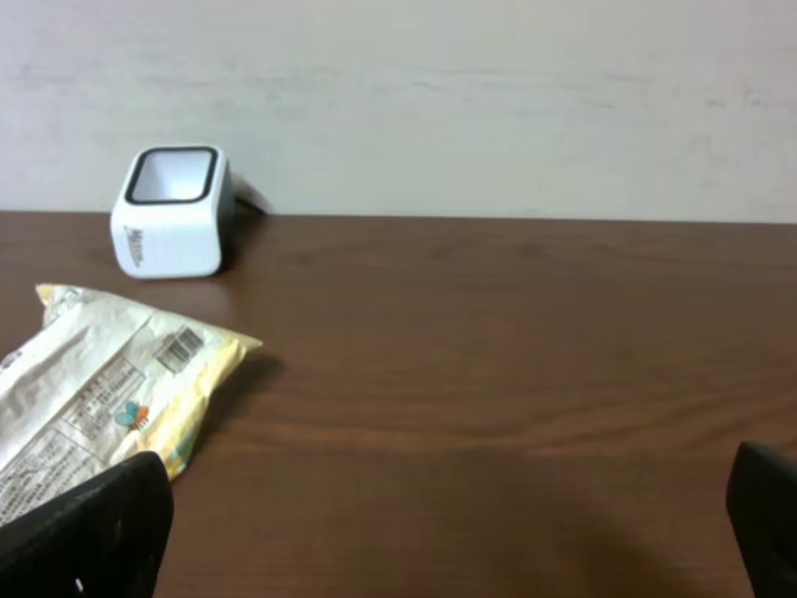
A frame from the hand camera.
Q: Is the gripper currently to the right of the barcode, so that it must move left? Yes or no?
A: Yes
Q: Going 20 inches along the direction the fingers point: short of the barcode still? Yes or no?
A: No
